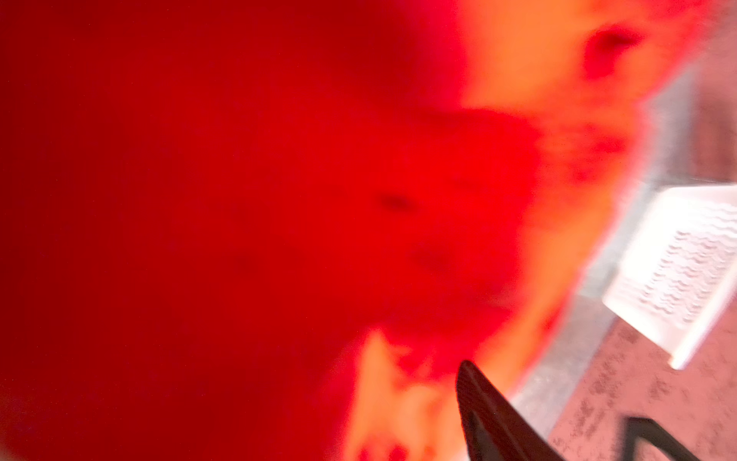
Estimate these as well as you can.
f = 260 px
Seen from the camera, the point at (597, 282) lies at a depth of 40.1 cm.
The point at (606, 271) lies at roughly 40.6 cm from the camera.
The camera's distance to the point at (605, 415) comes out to 60.6 cm.
